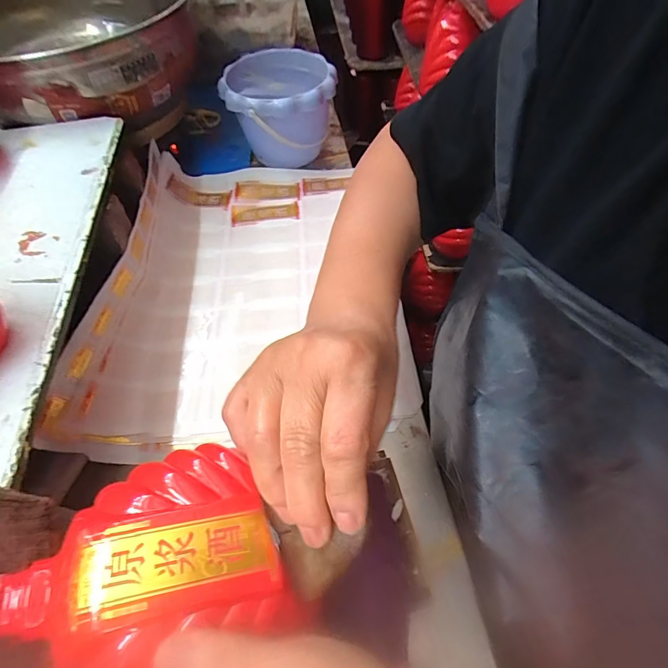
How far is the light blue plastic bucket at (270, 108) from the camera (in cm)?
60.1
